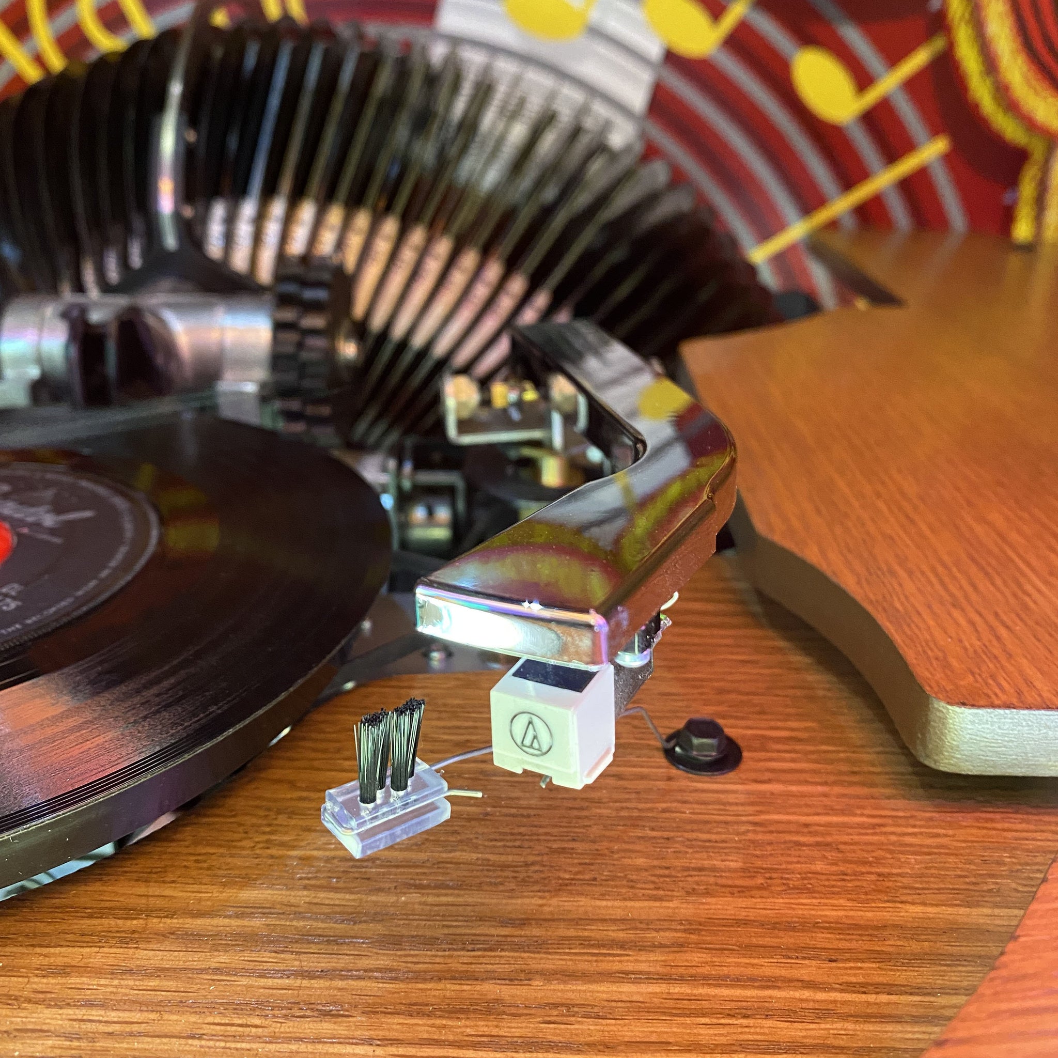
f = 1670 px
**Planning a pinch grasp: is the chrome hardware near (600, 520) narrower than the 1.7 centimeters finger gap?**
Nope

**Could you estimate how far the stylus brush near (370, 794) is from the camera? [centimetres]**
26.4 centimeters

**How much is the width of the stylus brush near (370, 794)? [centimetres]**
1.8 centimeters

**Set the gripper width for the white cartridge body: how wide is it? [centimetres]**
1.6 centimeters

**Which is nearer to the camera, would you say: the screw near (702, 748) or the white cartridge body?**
The white cartridge body

